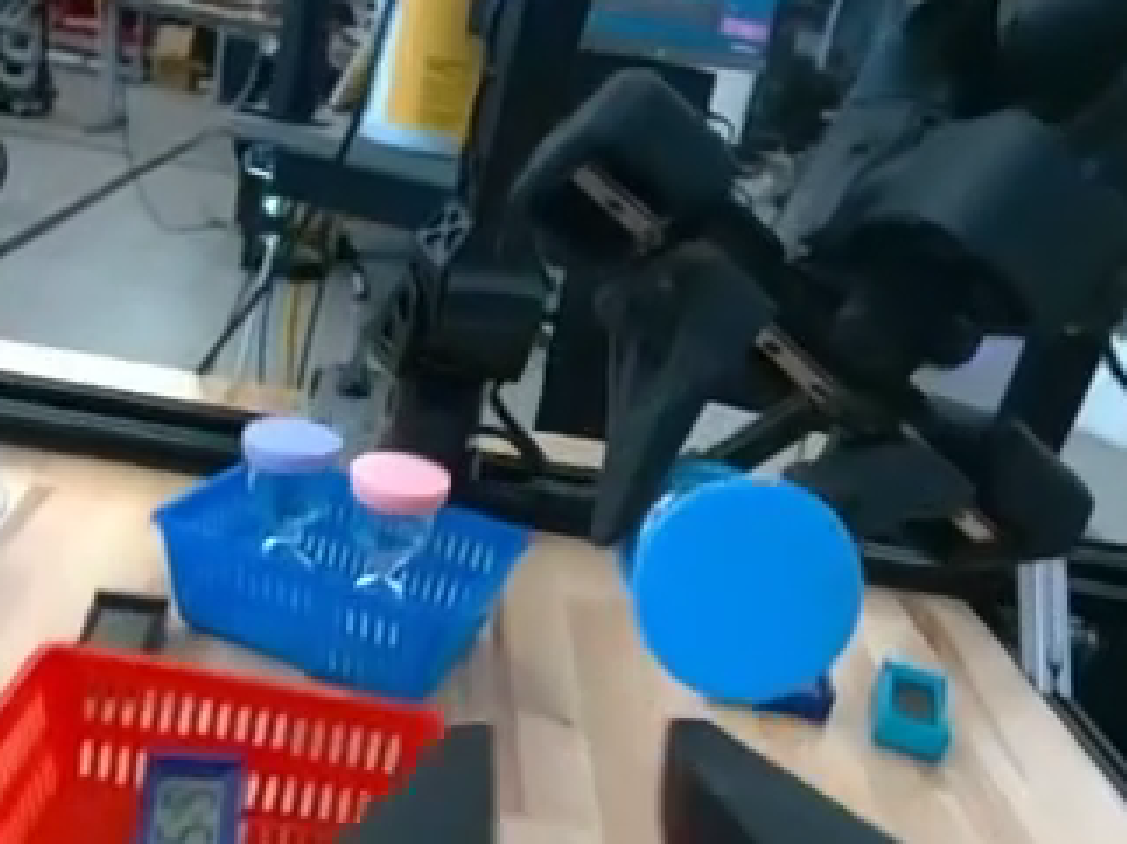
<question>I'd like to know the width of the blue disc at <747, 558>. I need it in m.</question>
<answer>0.044 metres wide.</answer>
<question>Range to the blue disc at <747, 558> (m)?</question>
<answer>I'd say 0.218 metres.</answer>
